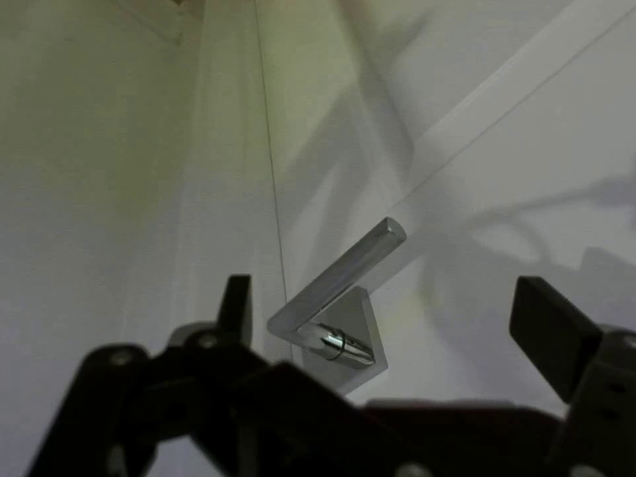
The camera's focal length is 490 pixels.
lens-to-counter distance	not found
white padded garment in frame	no
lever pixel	column 334, row 281
